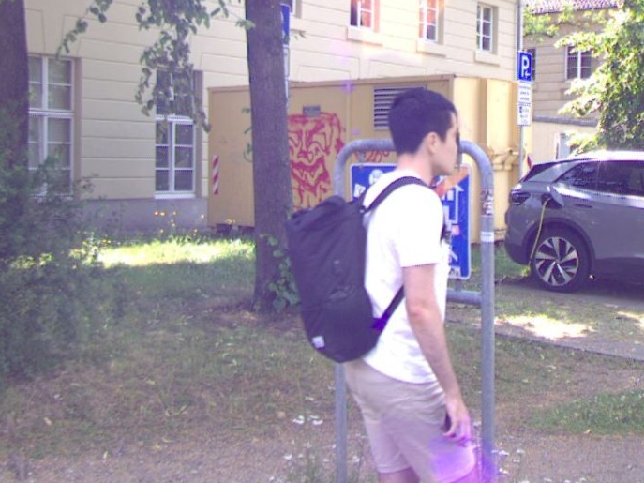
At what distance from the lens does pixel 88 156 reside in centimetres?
1897

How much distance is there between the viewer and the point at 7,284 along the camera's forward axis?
17.6ft

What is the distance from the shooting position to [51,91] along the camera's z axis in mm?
18916

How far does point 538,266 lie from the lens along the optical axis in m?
11.0

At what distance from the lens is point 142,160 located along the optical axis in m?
19.9

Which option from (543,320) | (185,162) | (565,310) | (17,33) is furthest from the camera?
(185,162)

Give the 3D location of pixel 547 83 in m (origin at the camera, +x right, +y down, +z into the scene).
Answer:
(10.05, -6.75, 40.66)

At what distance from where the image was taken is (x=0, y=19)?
47.8ft

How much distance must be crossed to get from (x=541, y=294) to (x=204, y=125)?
4482 millimetres

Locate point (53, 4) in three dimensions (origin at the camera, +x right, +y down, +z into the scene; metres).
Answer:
(-5.21, -4.46, 18.11)

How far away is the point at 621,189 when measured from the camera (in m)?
11.6

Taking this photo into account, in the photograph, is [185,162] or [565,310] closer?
[565,310]

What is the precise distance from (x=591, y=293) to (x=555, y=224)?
1.03 meters

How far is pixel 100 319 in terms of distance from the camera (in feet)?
19.7

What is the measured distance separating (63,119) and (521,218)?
1128cm

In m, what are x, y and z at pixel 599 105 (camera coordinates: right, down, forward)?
(5.05, -2.38, 16.58)

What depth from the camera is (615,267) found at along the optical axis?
10.3 m

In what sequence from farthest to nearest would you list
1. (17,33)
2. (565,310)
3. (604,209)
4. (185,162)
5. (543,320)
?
(185,162) → (17,33) → (604,209) → (565,310) → (543,320)

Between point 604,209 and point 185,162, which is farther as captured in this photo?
point 185,162

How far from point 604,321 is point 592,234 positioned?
6.08ft

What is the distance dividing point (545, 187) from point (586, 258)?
3.18ft

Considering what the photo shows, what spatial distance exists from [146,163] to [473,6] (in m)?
13.8
